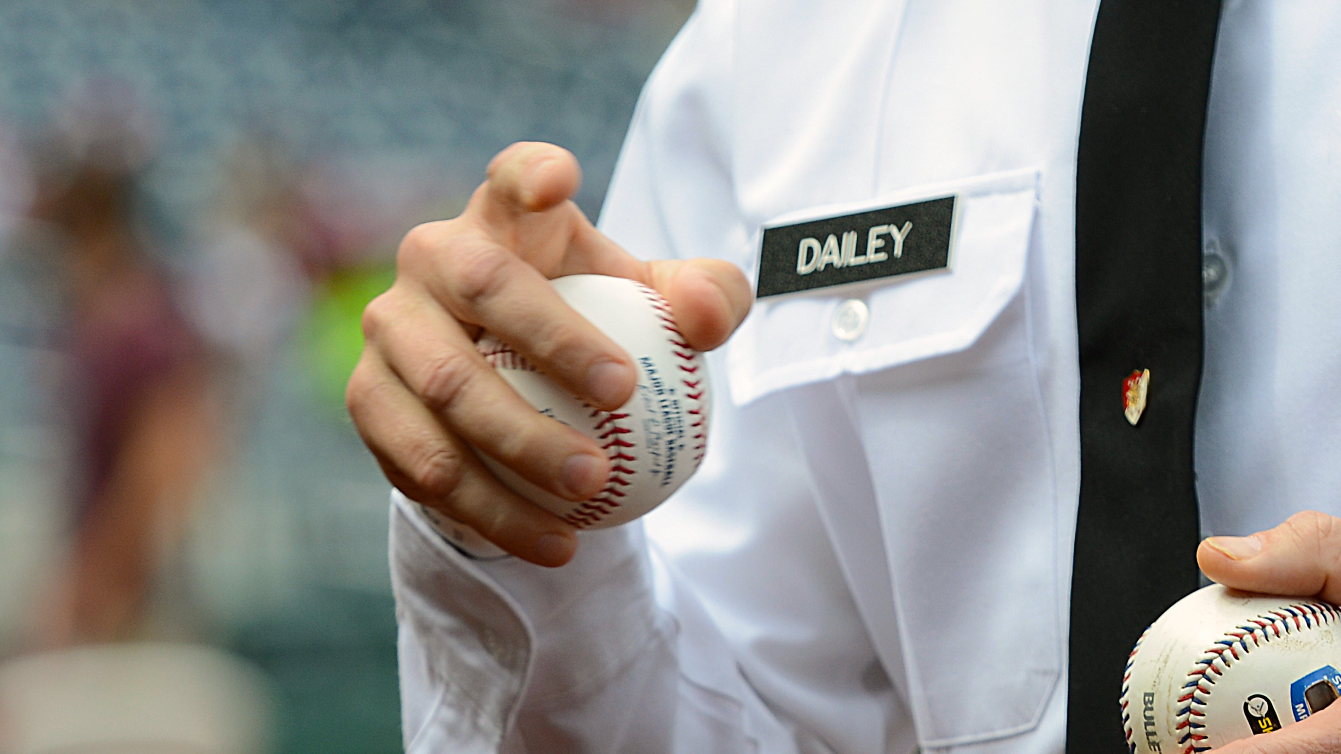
Set the gripper width for the baseball @ (x=627, y=430): how wide is it? 0.074 m
What's the span of the chest pocket @ (x=932, y=457) along its longest direction? 0.173 m
Distance of the chest pocket @ (x=932, y=457) from the lens? 1.028 m
